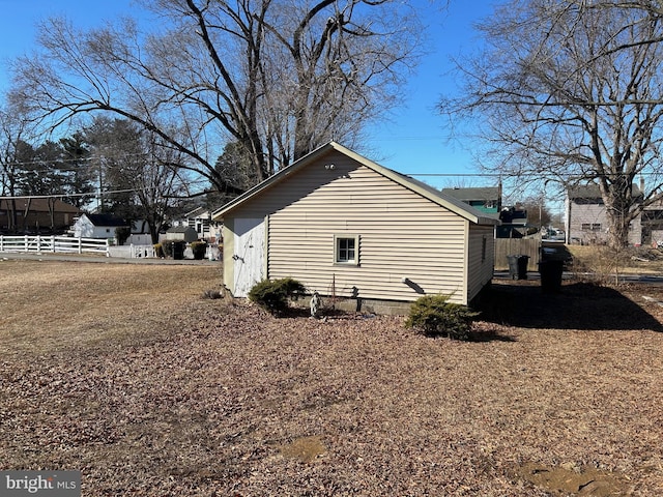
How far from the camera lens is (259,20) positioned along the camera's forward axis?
18.1 metres

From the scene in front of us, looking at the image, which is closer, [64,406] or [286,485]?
[286,485]

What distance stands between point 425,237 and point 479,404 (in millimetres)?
5156

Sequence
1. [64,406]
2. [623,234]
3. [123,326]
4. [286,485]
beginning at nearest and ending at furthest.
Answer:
[286,485] → [64,406] → [123,326] → [623,234]

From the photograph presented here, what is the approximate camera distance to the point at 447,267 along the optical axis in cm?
973

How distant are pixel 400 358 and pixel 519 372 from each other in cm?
178

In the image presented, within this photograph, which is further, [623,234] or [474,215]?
[623,234]

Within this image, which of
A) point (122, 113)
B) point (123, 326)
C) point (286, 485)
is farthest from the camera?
point (122, 113)

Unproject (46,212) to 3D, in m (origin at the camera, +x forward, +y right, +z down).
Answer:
(63.44, -40.71, -5.10)

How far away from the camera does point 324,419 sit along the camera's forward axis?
4785 millimetres

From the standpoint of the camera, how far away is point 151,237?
3884 centimetres

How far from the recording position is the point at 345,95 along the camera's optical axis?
704 inches

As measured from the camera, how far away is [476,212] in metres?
10.7

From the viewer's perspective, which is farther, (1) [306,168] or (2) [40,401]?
(1) [306,168]

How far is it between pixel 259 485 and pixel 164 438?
136 cm

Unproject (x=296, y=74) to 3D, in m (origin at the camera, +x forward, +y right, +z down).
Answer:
(18.12, -1.41, -7.11)

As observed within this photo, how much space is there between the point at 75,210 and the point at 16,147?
79.4 feet

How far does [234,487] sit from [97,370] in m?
4.04

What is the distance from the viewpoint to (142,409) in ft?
16.6

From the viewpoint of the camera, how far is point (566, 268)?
20516 mm

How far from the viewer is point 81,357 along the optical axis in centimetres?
710

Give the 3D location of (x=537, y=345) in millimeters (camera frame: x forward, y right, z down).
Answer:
(8273, 3825, 1802)

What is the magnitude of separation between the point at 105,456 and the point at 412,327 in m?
6.37
